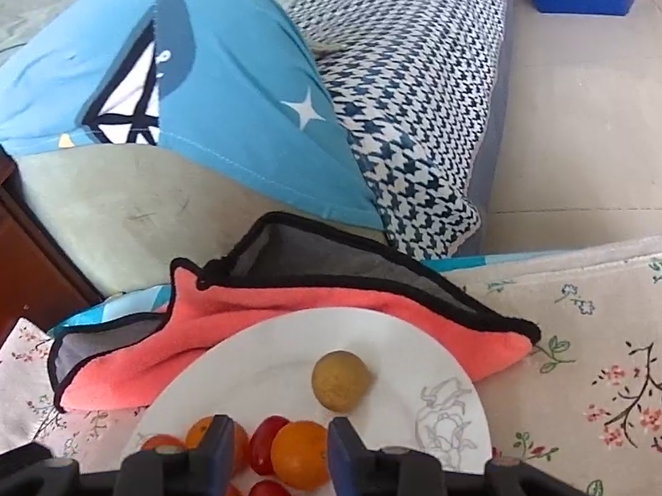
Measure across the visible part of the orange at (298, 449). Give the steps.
Actual size ~ 3.1 cm
Endpoints: (297, 421), (300, 491)
Size in pixels = sqrt((300 - 297)**2 + (491 - 421)**2) = 70 px
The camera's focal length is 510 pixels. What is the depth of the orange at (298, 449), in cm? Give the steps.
Distance = focal length * actual size / size in pixels = 510 * 3.1 / 70 = 22.6 cm
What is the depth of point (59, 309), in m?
0.48
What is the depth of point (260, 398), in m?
0.28
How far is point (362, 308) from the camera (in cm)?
27.0
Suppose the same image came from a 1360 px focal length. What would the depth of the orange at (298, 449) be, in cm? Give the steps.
Distance = focal length * actual size / size in pixels = 1360 * 3.1 / 70 = 60.2 cm
